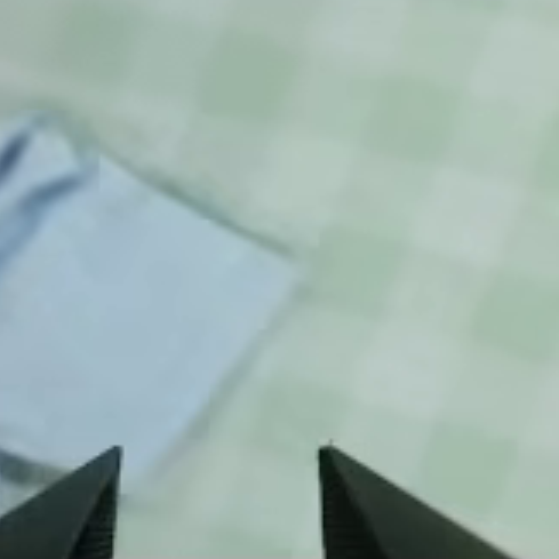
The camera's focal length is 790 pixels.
Operator: Let me check the distance from the surface at (492, 200) to the surface at (210, 252). Round it.
Robot: Around 13 cm
Operator: what depth is the surface at (234, 474) at
Round it.
Robot: Around 37 cm
Operator: Distance, the surface at (389, 245) to the surface at (276, 543)? Round it.
Robot: Around 15 cm
